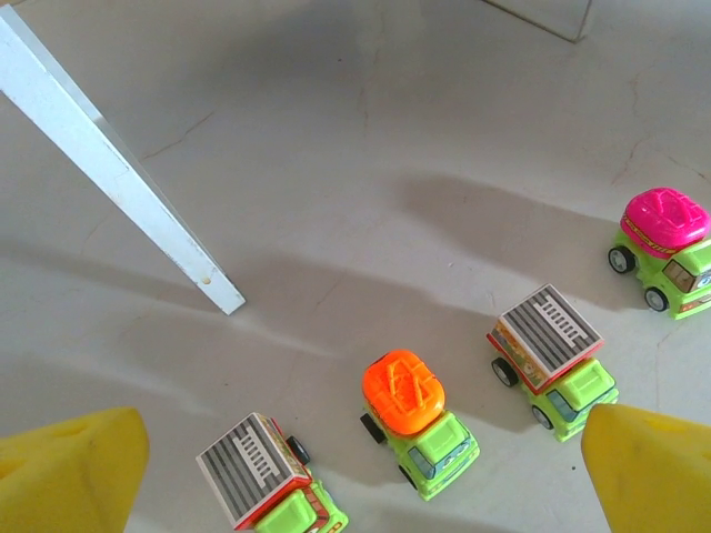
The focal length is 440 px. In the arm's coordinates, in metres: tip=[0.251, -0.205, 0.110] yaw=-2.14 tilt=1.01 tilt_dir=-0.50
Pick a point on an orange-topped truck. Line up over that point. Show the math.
Orange-topped truck: pixel (411, 405)
Going straight down, the gripper lands at: (390, 478)
Gap right in the image ≈ 0.011 m
Gap up in the image ≈ 0.019 m
Image right, in the arm's axes = (cos(yaw), sin(yaw)) = (cos(-2.14), sin(-2.14)) = (-0.539, -0.842)
Image up, in the arm's axes = (-sin(yaw), cos(yaw)) = (0.842, -0.539)
Move = gap right * image right + gap up * image up = 0.011 * (-0.539, -0.842) + 0.019 * (0.842, -0.539) = (0.010, -0.020) m
New position = tip + move = (0.251, -0.205) + (0.010, -0.020) = (0.261, -0.225) m
Distance to move = sqrt(0.010^2 + (-0.020)^2) = 0.022 m
Already lined up (within 0.02 m)? 0.022 >= 0.02, so no
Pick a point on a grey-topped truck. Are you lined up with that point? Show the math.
Grey-topped truck: pixel (261, 471)
Going straight down, the gripper lands at: (390, 478)
Gap right in the image ≈ -0.042 m
Gap up in the image ≈ -0.002 m
Image right, in the arm's axes = (cos(yaw), sin(yaw)) = (cos(-2.14), sin(-2.14)) = (-0.539, -0.842)
Image up, in the arm's axes = (-sin(yaw), cos(yaw)) = (0.842, -0.539)
Move = gap right * image right + gap up * image up = -0.042 * (-0.539, -0.842) + (-0.002) * (0.842, -0.539) = (0.021, 0.036) m
New position = tip + move = (0.251, -0.205) + (0.021, 0.036) = (0.272, -0.169) m
Distance to move = sqrt(0.021^2 + 0.036^2) = 0.042 m
Lined up (within 0.02 m)? 0.042 >= 0.02, so no
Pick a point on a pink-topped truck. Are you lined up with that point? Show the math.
Pink-topped truck: pixel (668, 239)
Going straight down, the gripper lands at: (390, 478)
Gap right in the image ≈ 0.119 m
Gap up in the image ≈ 0.082 m
Image right, in the arm's axes = (cos(yaw), sin(yaw)) = (cos(-2.14), sin(-2.14)) = (-0.539, -0.842)
Image up, in the arm's axes = (-sin(yaw), cos(yaw)) = (0.842, -0.539)
Move = gap right * image right + gap up * image up = 0.119 * (-0.539, -0.842) + 0.082 * (0.842, -0.539) = (0.005, -0.144) m
New position = tip + move = (0.251, -0.205) + (0.005, -0.144) = (0.256, -0.349) m
Distance to move = sqrt(0.005^2 + (-0.144)^2) = 0.144 m
Lined up (within 0.02 m)? 0.144 >= 0.02, so no
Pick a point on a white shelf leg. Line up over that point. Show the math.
White shelf leg: pixel (111, 167)
Going straight down, the gripper lands at: (390, 478)
Gap right in the image ≈ -0.076 m
Gap up in the image ≈ 0.076 m
Image right, in the arm's axes = (cos(yaw), sin(yaw)) = (cos(-2.14), sin(-2.14)) = (-0.539, -0.842)
Image up, in the arm's axes = (-sin(yaw), cos(yaw)) = (0.842, -0.539)
Move = gap right * image right + gap up * image up = -0.076 * (-0.539, -0.842) + 0.076 * (0.842, -0.539) = (0.105, 0.023) m
New position = tip + move = (0.251, -0.205) + (0.105, 0.023) = (0.356, -0.182) m
Distance to move = sqrt(0.105^2 + 0.023^2) = 0.107 m
Already lined up (within 0.02 m)? 0.107 >= 0.02, so no
